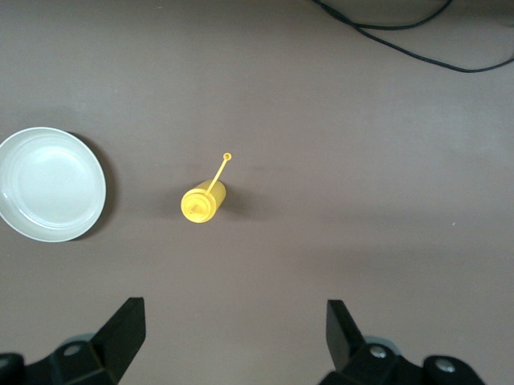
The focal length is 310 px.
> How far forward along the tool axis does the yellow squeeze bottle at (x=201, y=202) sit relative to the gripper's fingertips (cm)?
24.9
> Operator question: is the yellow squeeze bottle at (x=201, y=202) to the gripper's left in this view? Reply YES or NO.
YES
